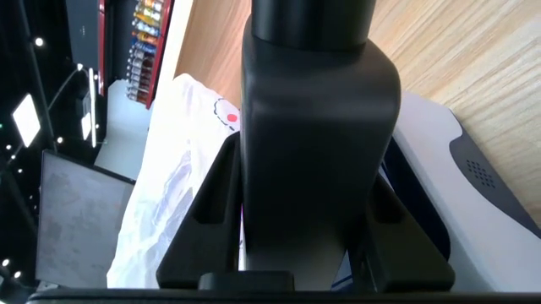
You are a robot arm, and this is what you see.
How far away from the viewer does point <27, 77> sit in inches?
105.4 inches.
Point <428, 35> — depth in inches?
7.7 inches.
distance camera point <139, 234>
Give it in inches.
14.0 inches.
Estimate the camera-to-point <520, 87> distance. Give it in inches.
5.4 inches.
